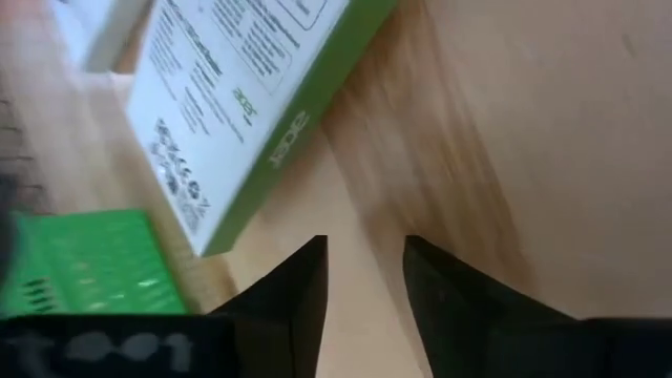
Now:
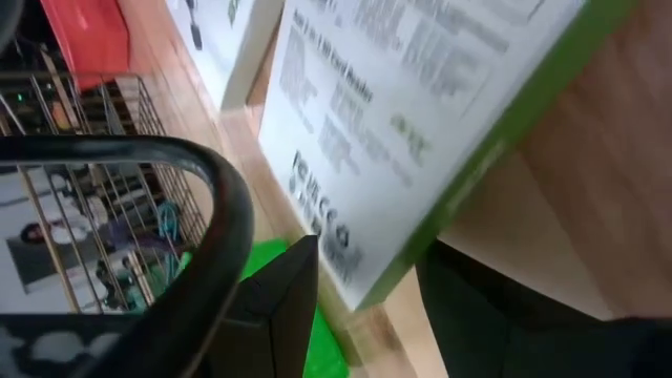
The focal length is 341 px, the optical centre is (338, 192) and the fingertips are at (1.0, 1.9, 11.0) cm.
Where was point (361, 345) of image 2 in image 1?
[202, 291]
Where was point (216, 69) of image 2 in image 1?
[81, 26]
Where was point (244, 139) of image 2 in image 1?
[108, 107]
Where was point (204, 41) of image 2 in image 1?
out of view
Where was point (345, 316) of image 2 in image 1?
[191, 263]
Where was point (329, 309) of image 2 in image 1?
[174, 253]
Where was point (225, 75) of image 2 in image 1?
[90, 32]
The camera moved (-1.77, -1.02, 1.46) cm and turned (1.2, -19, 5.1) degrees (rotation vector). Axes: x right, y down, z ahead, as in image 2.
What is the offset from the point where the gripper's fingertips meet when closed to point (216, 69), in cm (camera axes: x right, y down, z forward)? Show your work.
Match in image 1: (81, 26)
Lens distortion: too large to triangulate
Estimated depth ≈ 17.3 cm
Right of the camera = (x − centre x) × depth ÷ focal length = (216 − 338) × 17.3 ÷ 341 = -6.2 cm
Down from the camera = (y − centre y) × depth ÷ focal length = (69 − 192) × 17.3 ÷ 341 = -6.2 cm
Offset = (right, down, depth) − fingertips = (-6.2, -6.2, 17.3) − (1.0, 1.9, 11.0) = (-7.2, -8.1, 6.3) cm
Between the fingers? no
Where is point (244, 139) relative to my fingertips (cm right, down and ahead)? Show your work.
Match in image 1: (108, 107)
Lens distortion: too large to triangulate
Estimated depth ≈ 20.8 cm
Right of the camera = (x − centre x) × depth ÷ focal length = (244 − 338) × 20.8 ÷ 341 = -5.7 cm
Down from the camera = (y − centre y) × depth ÷ focal length = (139 − 192) × 20.8 ÷ 341 = -3.2 cm
Offset = (right, down, depth) − fingertips = (-5.7, -3.2, 20.8) − (1.0, 1.9, 11.0) = (-6.7, -5.1, 9.8) cm
Between the fingers? no
